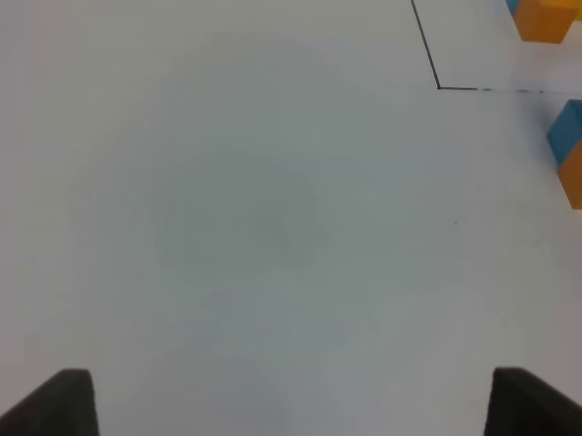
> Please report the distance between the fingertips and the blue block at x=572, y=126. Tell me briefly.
Straight-line range from the fingertips to the blue block at x=572, y=126: 0.435 m.
